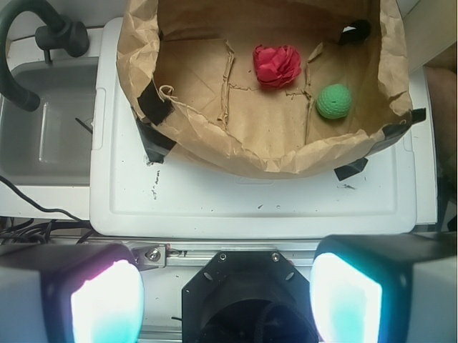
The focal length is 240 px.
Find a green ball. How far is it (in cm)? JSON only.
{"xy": [334, 98], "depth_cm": 25.7}
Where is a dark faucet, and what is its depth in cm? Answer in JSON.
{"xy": [61, 33], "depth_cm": 28.1}
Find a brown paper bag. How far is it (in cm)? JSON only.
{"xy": [189, 85], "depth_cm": 29.3}
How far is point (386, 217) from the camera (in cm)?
27.2
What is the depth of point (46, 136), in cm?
35.2
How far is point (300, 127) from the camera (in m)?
0.291
